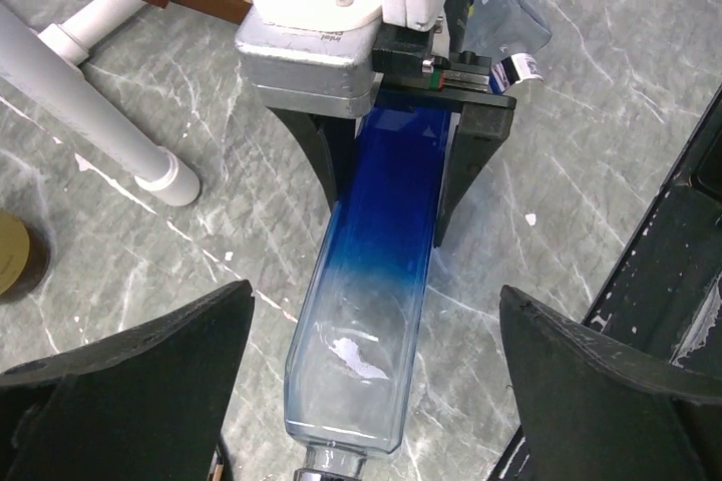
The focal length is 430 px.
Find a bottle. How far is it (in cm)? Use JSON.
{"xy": [8, 248], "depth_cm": 31.4}
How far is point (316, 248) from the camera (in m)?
0.35
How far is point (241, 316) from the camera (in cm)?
13.9
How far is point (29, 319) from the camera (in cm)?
34.1
